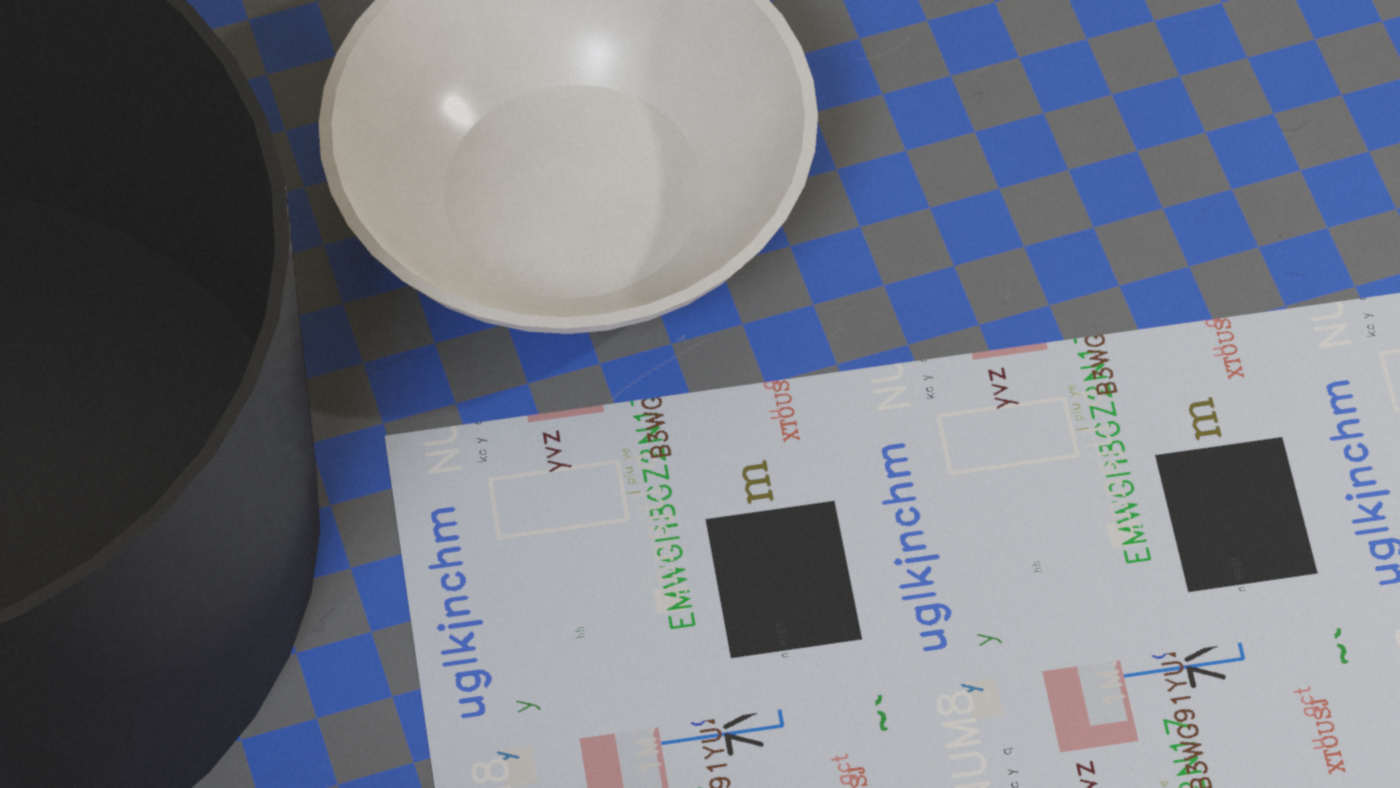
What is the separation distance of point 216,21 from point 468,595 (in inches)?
6.93

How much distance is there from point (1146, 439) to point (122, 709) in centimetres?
25.2

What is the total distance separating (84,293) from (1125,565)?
0.831 feet

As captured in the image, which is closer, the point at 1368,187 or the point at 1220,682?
the point at 1220,682

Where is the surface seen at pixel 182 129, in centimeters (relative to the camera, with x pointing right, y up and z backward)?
(-11.7, 6.0, -108.6)

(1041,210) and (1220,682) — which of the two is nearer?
(1220,682)

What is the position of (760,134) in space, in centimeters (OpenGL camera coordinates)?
(1.4, 6.2, -114.4)

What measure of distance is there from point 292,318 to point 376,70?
137 millimetres

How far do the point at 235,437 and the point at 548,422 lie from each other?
0.14m

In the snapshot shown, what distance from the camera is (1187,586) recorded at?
3.595 feet

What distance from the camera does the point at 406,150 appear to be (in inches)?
45.30

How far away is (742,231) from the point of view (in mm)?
1129

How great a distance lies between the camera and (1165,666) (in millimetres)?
1085

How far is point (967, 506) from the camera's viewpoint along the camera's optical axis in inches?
43.62

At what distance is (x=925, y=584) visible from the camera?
3.599 ft

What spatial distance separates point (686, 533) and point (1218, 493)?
0.12 m

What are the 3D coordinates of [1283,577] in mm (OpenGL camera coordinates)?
(133, -42, -1097)

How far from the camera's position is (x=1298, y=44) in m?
1.18

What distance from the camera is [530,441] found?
1.12 m

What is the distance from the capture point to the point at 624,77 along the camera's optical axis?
1167 mm
